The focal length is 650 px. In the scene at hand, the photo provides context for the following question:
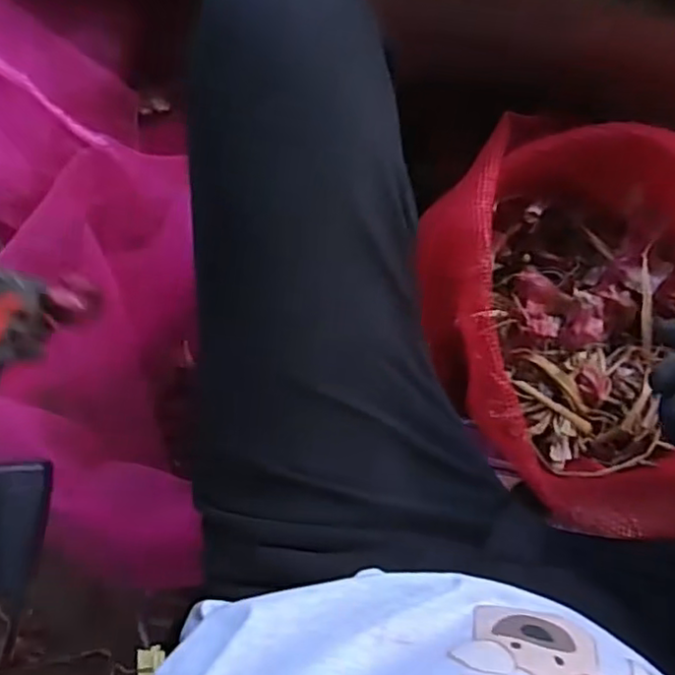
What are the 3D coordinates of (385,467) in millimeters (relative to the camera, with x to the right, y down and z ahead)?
(30, 78, 380)

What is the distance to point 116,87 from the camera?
76.0 centimetres

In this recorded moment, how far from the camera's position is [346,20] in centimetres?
35.2

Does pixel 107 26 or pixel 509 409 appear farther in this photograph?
pixel 107 26

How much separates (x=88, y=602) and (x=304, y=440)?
0.676 metres

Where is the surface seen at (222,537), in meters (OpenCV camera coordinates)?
(-0.067, 0.122, 0.393)

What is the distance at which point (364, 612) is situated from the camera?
314 mm

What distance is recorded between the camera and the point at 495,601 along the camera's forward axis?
12.50 inches

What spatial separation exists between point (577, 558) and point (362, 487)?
0.169 m

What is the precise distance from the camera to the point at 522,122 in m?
0.558

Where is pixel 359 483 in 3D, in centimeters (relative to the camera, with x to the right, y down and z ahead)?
(1.4, 8.5, 37.0)

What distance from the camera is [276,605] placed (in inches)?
12.65

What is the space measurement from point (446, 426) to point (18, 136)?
574 mm

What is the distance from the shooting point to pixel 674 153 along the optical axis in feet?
1.588

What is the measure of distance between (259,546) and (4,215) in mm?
529

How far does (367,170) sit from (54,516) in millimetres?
461

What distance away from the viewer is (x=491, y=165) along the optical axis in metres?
0.517

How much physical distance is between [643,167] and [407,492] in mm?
323

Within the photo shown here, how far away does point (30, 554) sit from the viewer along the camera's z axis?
0.366 m
